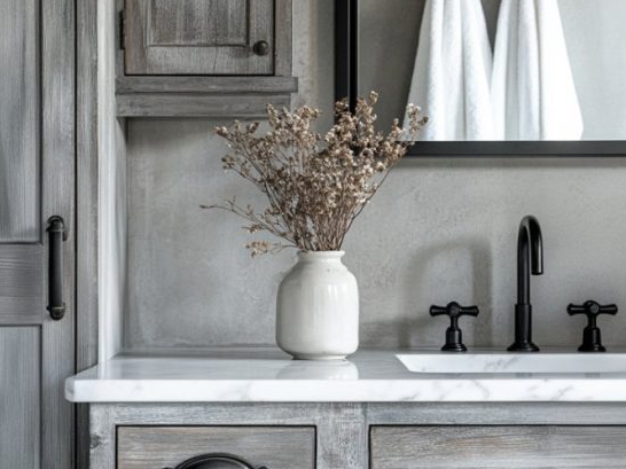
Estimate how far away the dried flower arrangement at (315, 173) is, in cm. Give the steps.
Opposite edges: (215, 128), (424, 128)
Actual span ≈ 35.1 cm
Span in the image = 424 - 215 = 209 px
Focal length ≈ 1110 px
Depth = focal length * actual span / span in the image = 1110 * 35.1 / 209 = 186.4 cm
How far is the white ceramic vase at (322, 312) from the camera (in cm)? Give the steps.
Opposite edges: (317, 251), (317, 360)
Actual span ≈ 18.3 cm
Span in the image = 360 - 251 = 109 px
Depth = focal length * actual span / span in the image = 1110 * 18.3 / 109 = 186.4 cm
